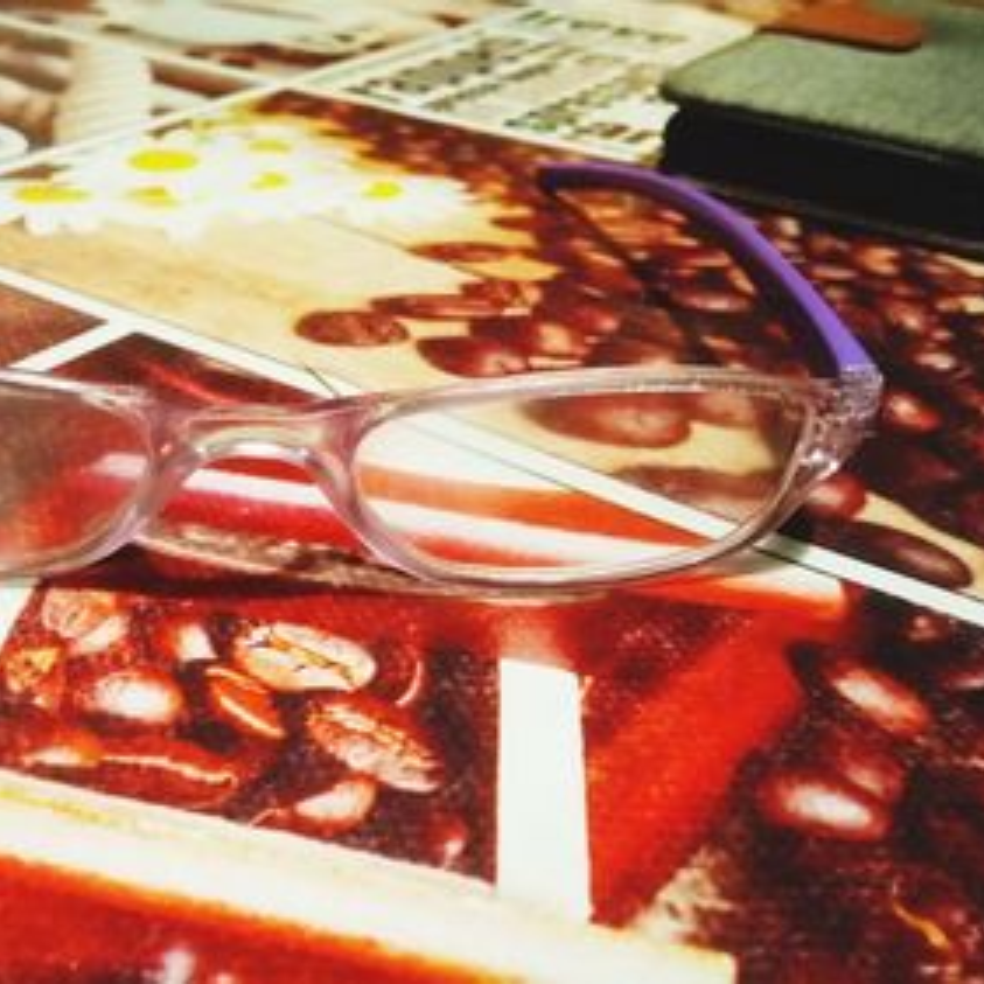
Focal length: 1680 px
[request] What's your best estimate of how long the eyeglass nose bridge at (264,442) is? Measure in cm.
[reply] Roughly 2.0 centimeters
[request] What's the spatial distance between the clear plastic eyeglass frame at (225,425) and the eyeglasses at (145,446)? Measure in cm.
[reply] Roughly 0.9 centimeters
